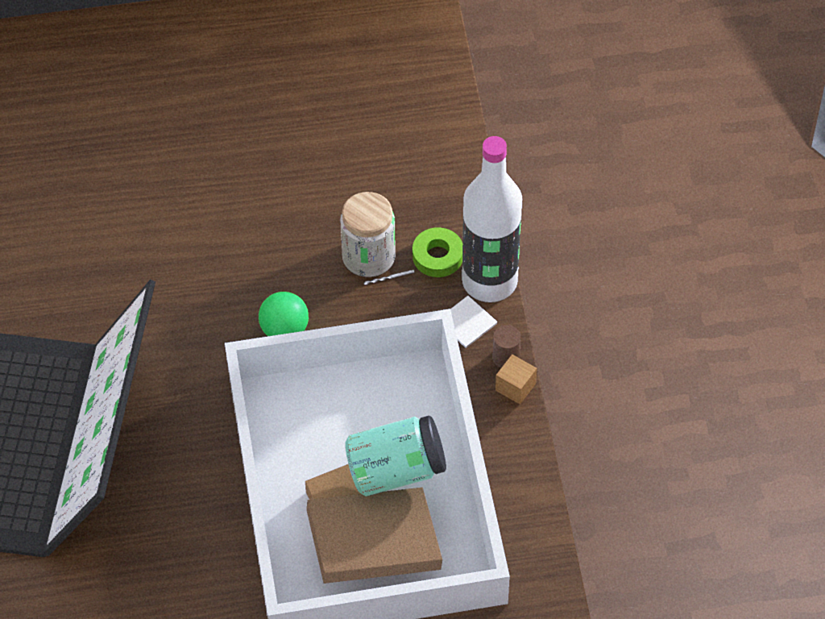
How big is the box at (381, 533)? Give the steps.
True size ~ 15.1 cm
Edges: (314, 541), (432, 528)
Size in pixels = sqrt((432 - 314)**2 + (541 - 528)**2) = 119 px
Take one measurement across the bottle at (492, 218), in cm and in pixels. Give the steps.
True size ~ 7.5 cm
Edges: (464, 218), (521, 219)
Size in pixels = sqrt((521 - 464)**2 + (219 - 218)**2) = 57 px
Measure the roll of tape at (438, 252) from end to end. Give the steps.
True size ~ 6.7 cm
Edges: (412, 252), (462, 252)
Size in pixels = 462 - 412 = 50 px
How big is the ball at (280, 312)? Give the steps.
True size ~ 6.4 cm
Edges: (259, 316), (306, 309)
Size in pixels = sqrt((306 - 259)**2 + (316 - 309)**2) = 48 px
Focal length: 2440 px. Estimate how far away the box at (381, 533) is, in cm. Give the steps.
Depth = focal length * true size / size in pixels = 2440 * 15.1 / 119 = 309.6 cm
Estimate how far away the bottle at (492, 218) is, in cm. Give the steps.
Depth = focal length * true size / size in pixels = 2440 * 7.5 / 57 = 321.1 cm
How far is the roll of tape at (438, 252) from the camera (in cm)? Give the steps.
Depth = focal length * true size / size in pixels = 2440 * 6.7 / 50 = 327.0 cm
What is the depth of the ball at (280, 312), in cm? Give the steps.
Depth = focal length * true size / size in pixels = 2440 * 6.4 / 48 = 325.3 cm
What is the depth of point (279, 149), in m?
3.464
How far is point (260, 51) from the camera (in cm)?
356.2
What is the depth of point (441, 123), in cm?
348.7
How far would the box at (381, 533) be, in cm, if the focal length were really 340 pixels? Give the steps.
Depth = focal length * true size / size in pixels = 340 * 15.1 / 119 = 43.1 cm
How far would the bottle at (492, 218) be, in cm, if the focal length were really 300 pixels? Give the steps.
Depth = focal length * true size / size in pixels = 300 * 7.5 / 57 = 39.5 cm
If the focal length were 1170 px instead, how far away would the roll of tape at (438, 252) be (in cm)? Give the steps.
Depth = focal length * true size / size in pixels = 1170 * 6.7 / 50 = 156.8 cm
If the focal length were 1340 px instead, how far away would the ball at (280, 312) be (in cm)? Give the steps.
Depth = focal length * true size / size in pixels = 1340 * 6.4 / 48 = 178.7 cm
